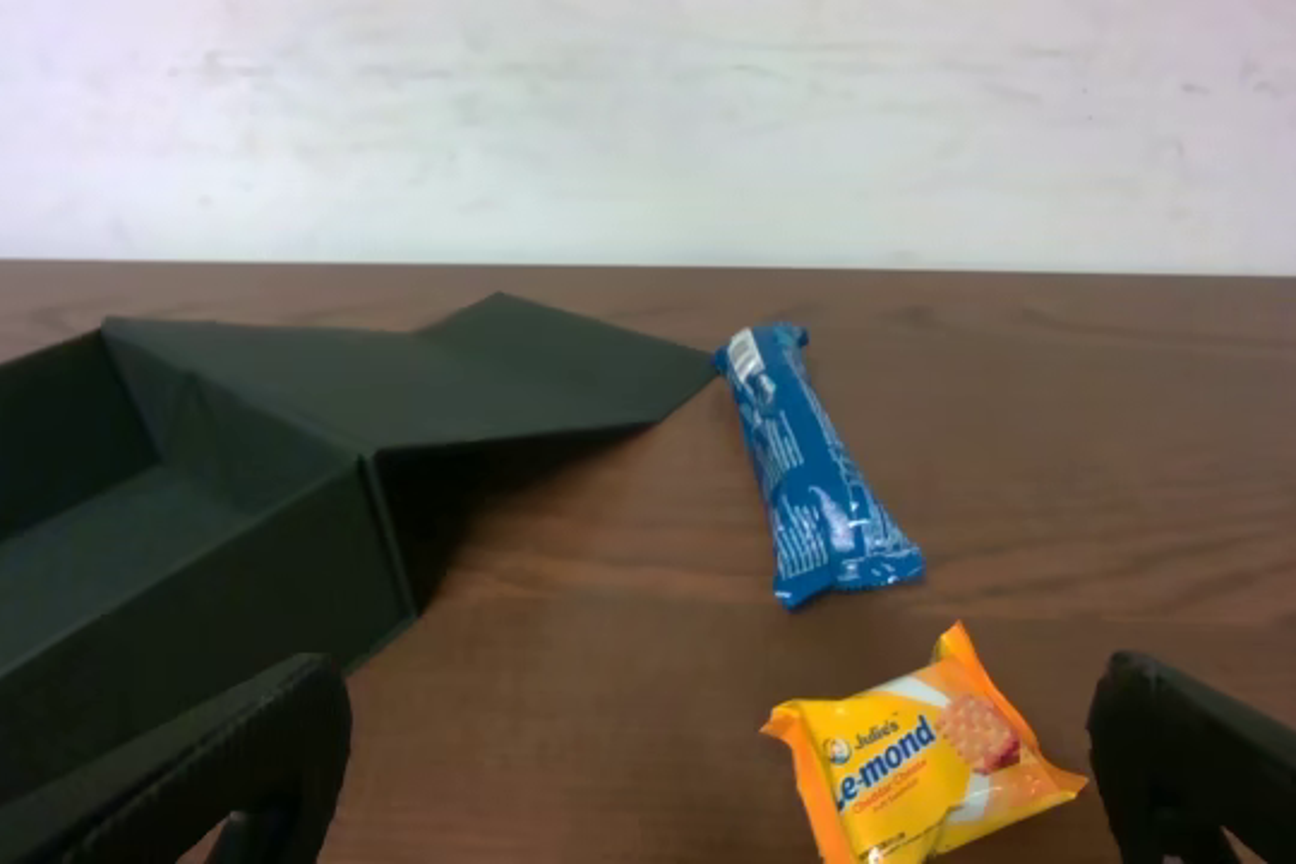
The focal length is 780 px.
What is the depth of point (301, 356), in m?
0.361
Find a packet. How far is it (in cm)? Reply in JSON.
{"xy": [846, 550], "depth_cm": 29.9}
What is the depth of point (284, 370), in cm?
32.9
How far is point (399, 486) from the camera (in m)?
0.379
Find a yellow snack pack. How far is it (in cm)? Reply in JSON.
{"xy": [925, 771], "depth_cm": 23.1}
